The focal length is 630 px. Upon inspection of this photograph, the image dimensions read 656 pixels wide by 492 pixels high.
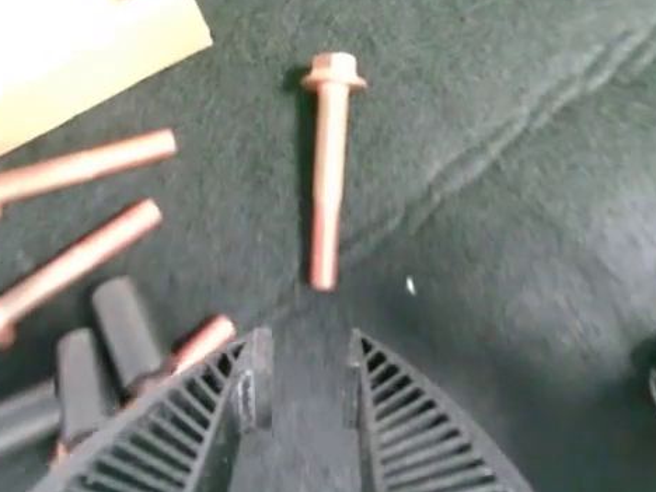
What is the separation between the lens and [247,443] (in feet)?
0.66

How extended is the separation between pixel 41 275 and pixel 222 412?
120 mm

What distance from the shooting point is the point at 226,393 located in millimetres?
112

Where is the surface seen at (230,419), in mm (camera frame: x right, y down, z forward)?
(-18, 32, 115)

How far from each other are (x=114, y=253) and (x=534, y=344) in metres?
0.14

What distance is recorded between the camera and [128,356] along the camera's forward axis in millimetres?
185

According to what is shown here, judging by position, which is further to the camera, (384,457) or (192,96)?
(192,96)

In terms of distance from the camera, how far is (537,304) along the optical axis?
0.651ft

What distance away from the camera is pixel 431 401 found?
106 millimetres

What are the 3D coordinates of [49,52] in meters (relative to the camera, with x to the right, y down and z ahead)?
(-0.079, -0.055, 0.181)

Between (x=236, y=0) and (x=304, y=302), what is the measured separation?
0.326ft

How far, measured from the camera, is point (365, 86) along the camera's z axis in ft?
0.66

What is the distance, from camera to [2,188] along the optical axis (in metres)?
0.20

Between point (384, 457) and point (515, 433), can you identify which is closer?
point (384, 457)

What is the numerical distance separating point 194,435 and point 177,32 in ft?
0.44

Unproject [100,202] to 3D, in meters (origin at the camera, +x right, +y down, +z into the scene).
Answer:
(-0.074, -0.014, 0.207)

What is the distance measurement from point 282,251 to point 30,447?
0.10 meters

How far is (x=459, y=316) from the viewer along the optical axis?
0.20 meters

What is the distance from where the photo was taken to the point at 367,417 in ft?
0.34

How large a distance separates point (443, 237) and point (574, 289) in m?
0.04

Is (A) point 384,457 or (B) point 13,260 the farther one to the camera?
(B) point 13,260
